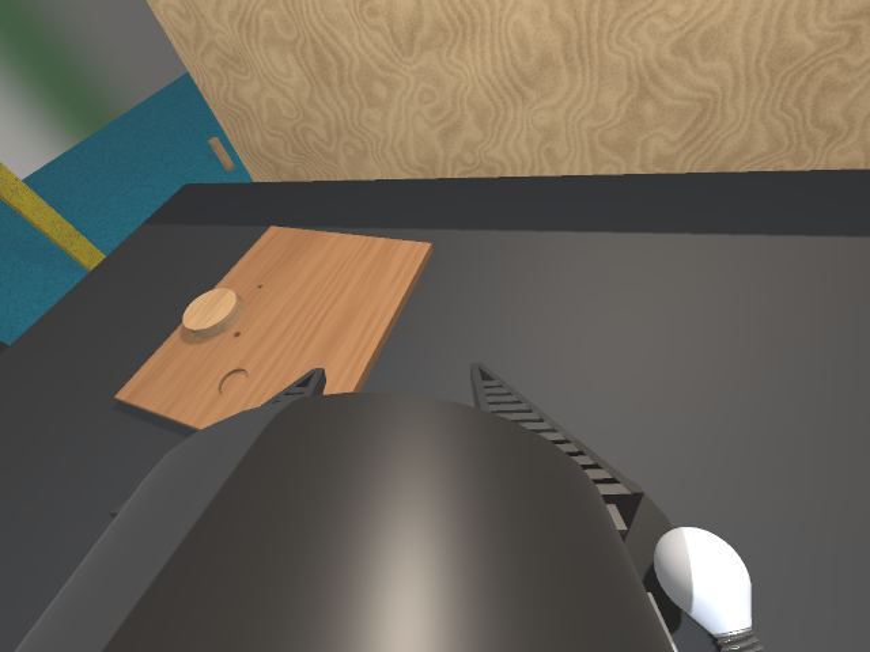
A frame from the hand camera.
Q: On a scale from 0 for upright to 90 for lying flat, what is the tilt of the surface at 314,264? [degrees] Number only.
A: 90
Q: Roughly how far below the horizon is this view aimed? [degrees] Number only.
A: 51
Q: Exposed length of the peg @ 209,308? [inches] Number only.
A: 0.4
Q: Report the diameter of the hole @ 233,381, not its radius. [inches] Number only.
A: 0.8
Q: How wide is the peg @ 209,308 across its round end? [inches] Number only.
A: 1.7
